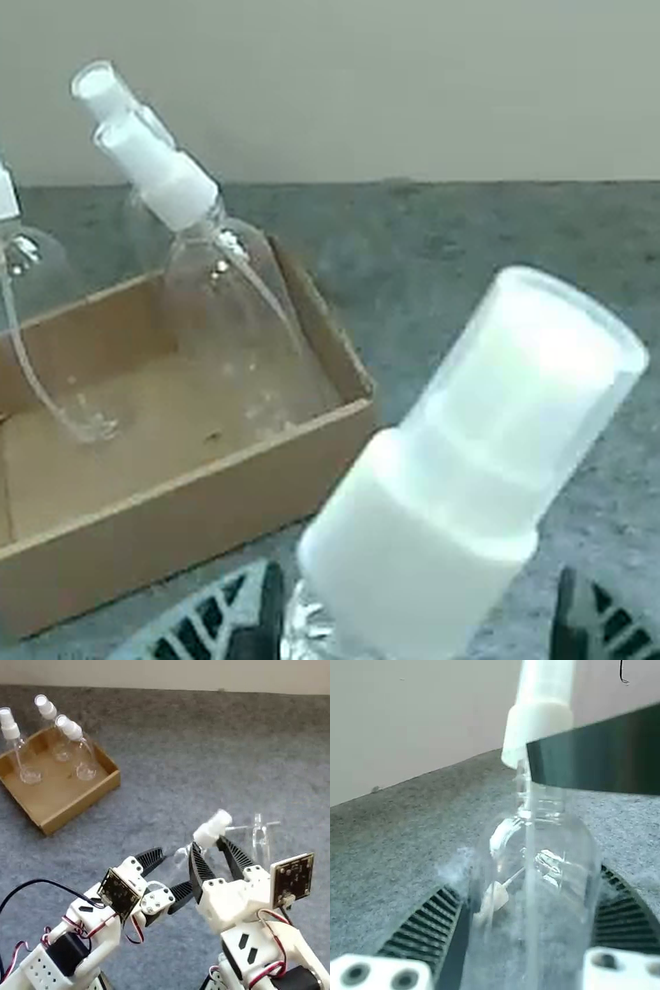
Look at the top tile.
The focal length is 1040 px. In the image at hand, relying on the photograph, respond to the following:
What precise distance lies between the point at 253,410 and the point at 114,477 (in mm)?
62

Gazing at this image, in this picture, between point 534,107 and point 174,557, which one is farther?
point 534,107

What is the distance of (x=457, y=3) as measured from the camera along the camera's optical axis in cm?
50.3

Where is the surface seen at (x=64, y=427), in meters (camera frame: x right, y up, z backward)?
(-0.114, -0.042, -0.454)

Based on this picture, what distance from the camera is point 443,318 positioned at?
0.444 metres

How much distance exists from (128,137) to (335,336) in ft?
0.340

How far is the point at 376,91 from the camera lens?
21.76 inches

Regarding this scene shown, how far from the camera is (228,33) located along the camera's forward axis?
1.871 ft

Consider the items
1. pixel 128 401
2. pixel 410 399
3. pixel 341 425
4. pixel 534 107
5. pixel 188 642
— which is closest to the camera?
pixel 188 642

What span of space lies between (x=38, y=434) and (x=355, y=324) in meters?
0.145

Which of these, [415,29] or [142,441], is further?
[415,29]

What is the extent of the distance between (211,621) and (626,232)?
376 mm

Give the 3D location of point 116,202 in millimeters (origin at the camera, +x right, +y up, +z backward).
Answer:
(-120, 71, -602)

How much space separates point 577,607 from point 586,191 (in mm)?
399

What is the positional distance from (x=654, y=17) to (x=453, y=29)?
0.096m

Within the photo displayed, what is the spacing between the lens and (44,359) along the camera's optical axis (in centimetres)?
45.5

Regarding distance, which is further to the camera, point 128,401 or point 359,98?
point 359,98

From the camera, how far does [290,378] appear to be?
0.413 metres

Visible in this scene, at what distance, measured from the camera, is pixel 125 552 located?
0.365m

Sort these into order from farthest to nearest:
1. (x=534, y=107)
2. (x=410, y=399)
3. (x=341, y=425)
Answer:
(x=534, y=107), (x=410, y=399), (x=341, y=425)

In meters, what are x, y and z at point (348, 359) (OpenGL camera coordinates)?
(0.007, -0.011, -0.375)

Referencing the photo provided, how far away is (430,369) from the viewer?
1.378 feet

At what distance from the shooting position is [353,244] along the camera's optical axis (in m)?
0.506
